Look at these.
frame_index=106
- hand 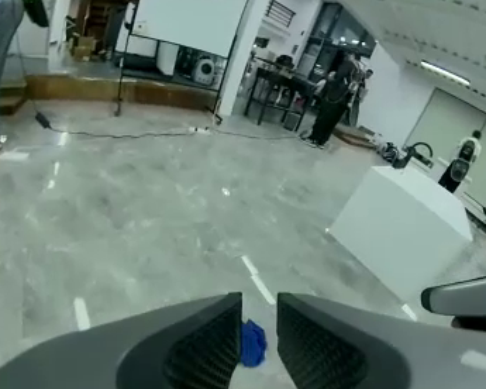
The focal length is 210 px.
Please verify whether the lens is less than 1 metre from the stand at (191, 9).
No.
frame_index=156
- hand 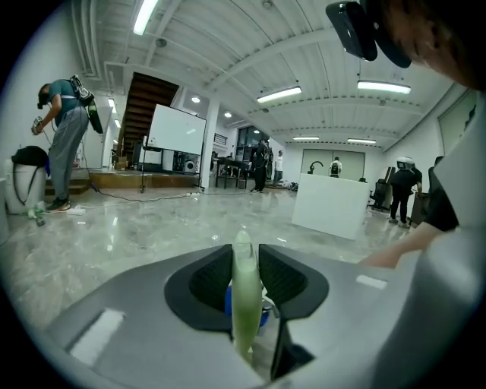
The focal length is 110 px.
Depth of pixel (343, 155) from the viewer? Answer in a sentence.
Its depth is about 4.93 metres.
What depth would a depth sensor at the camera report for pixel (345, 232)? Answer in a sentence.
It's about 0.89 metres away.
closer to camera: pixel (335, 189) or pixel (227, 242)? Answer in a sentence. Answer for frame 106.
Pretty sure it's pixel (227, 242).
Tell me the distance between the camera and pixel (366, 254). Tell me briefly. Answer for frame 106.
Somewhere near 1.25 metres.
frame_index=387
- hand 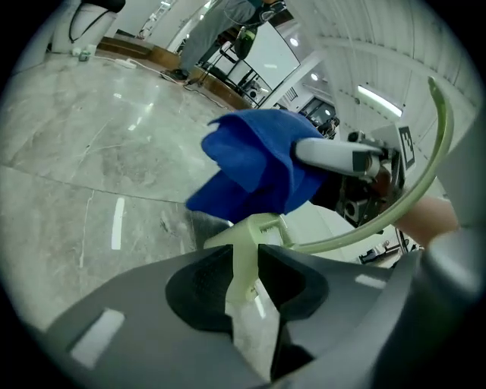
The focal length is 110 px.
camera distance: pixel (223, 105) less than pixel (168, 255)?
No.
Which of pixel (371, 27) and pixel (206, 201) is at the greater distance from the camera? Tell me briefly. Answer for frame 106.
Farther: pixel (371, 27)
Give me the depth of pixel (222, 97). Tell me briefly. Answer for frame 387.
2.01 metres, roughly.
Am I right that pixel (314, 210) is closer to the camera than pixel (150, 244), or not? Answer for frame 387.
No.
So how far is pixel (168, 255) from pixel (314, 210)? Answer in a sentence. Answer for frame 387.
They're about 1.16 metres apart.
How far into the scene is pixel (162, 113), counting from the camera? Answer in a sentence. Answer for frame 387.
It's about 0.32 metres away.
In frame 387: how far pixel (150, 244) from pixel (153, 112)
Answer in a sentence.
That's roughly 0.44 metres.
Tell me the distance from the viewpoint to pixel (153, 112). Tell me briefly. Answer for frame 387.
Close to 0.30 metres.
